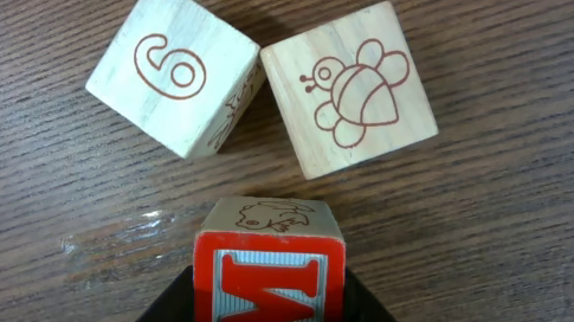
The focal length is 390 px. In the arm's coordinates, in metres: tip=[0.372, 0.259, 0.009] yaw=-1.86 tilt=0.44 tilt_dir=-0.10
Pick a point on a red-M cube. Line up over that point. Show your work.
Red-M cube: pixel (271, 270)
Going straight down, the gripper lands at: (267, 285)
Offset right in the picture ≈ 0.003 m
Offset up in the picture ≈ 0.009 m
Picture right, in the arm's axes = (cos(yaw), sin(yaw)) = (cos(-1.86), sin(-1.86)) = (-0.285, -0.958)
Picture up, in the arm's axes = (-sin(yaw), cos(yaw)) = (0.958, -0.285)
Move = offset right × picture right + offset up × picture up = 0.003 × (-0.285, -0.958) + 0.009 × (0.958, -0.285) = (0.008, -0.005) m
Goal = tip + move = (0.372, 0.259) + (0.008, -0.005) = (0.380, 0.254) m
Distance to move = √(0.008² + (-0.005)²) = 0.009 m
Lined up before the move (within 0.02 m)? 0.009 < 0.02, so yes
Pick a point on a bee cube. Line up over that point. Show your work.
Bee cube: pixel (349, 89)
Going straight down, the gripper lands at: (267, 285)
Offset right in the picture ≈ 0.019 m
Offset up in the picture ≈ 0.046 m
Picture right, in the arm's axes = (cos(yaw), sin(yaw)) = (cos(-1.86), sin(-1.86)) = (-0.285, -0.958)
Picture up, in the arm's axes = (-sin(yaw), cos(yaw)) = (0.958, -0.285)
Move = offset right × picture right + offset up × picture up = 0.019 × (-0.285, -0.958) + 0.046 × (0.958, -0.285) = (0.039, -0.031) m
Goal = tip + move = (0.372, 0.259) + (0.039, -0.031) = (0.411, 0.228) m
Distance to move = √(0.039² + (-0.031)²) = 0.050 m
Lined up before the move (within 0.02 m)? 0.050 ≥ 0.02, so no
